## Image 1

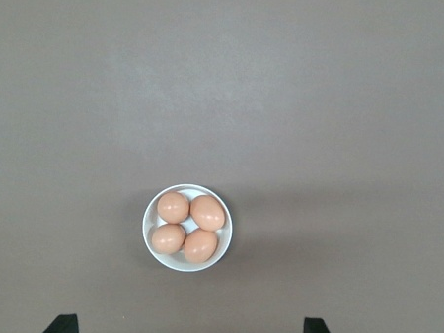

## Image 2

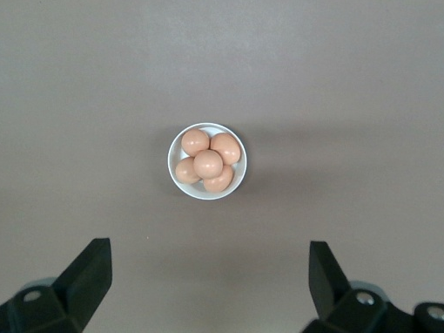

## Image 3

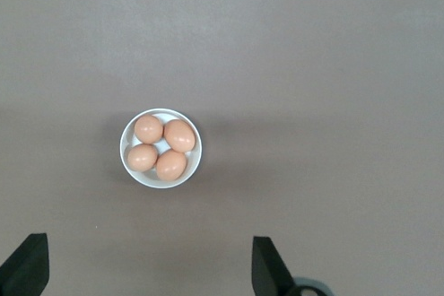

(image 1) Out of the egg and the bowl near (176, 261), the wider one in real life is the bowl.
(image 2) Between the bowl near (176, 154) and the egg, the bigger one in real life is the bowl.
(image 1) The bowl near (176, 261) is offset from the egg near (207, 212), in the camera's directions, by 1.7 in to the left, 2.7 in down and 0.7 in forward.
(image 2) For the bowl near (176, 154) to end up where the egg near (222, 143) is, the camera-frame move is 2.8 in to the right, 0.7 in up and 0.6 in back.
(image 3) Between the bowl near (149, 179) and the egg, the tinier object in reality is the egg.
